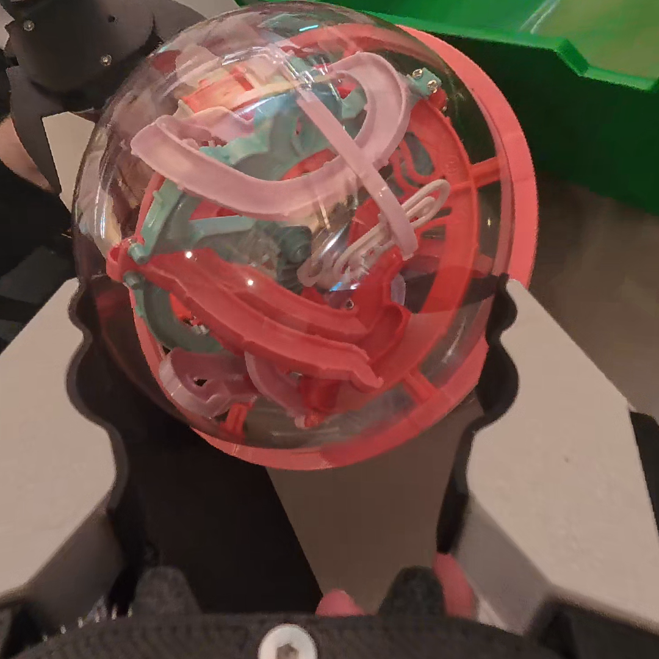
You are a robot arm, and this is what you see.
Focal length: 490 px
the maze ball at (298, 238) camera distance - 126 mm
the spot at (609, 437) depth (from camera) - 84 mm
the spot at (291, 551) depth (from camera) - 252 mm
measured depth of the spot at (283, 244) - 126 mm
